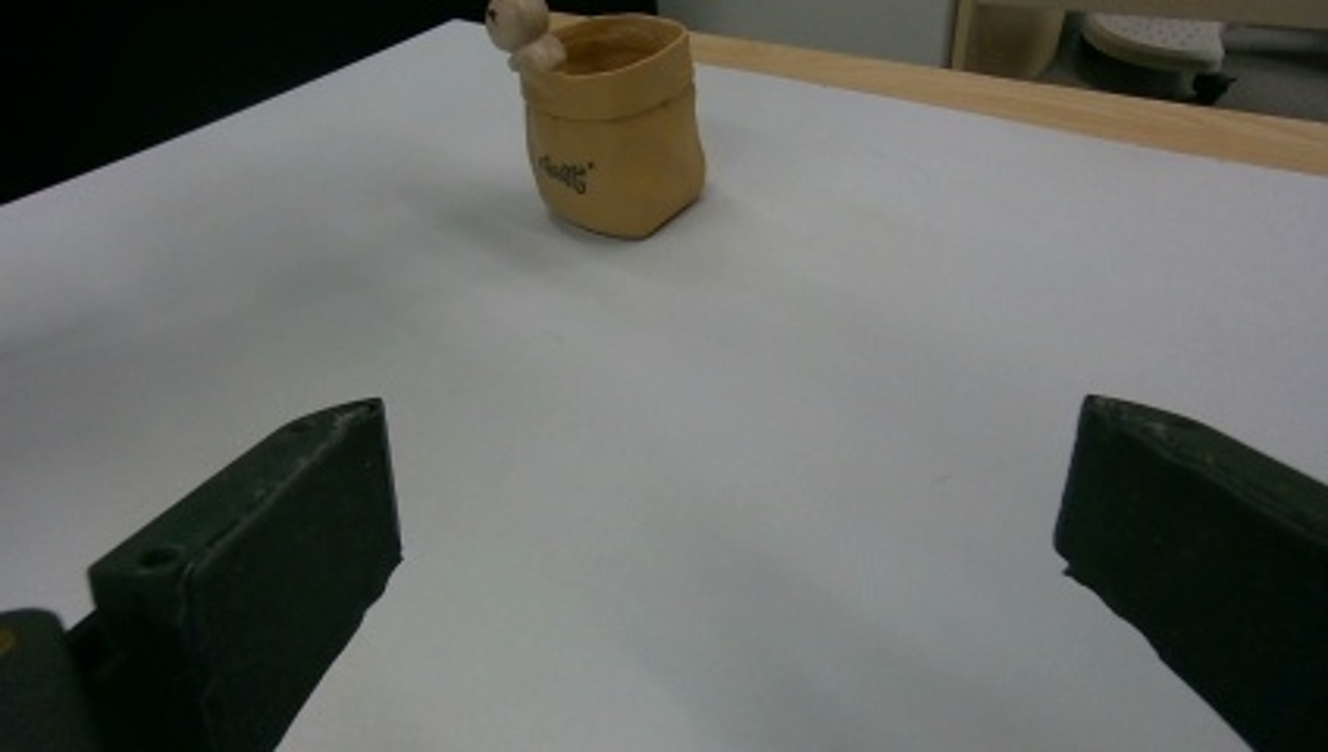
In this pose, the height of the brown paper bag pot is 0.076 m.
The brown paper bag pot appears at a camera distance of 0.279 m.
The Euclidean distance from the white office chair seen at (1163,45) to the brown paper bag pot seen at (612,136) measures 1.744 m.
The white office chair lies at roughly 1.471 m from the camera.
